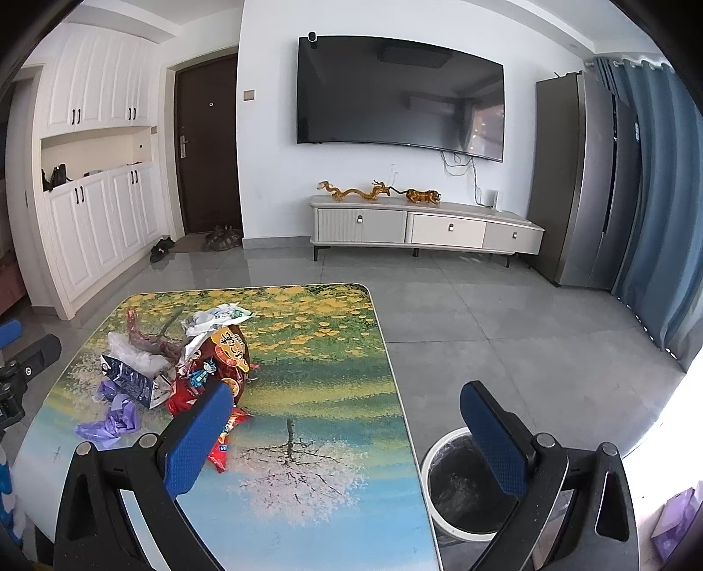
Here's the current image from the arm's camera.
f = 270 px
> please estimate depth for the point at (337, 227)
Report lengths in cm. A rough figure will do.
About 171 centimetres from the camera.
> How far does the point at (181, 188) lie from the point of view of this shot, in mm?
Close to 2306 millimetres.
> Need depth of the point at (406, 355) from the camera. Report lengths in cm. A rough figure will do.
106 centimetres or so.
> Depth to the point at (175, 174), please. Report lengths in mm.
I'd estimate 2193 millimetres.
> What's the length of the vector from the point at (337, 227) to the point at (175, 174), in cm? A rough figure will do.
Somewhere around 202 centimetres.
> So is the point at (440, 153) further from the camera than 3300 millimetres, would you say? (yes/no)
No.
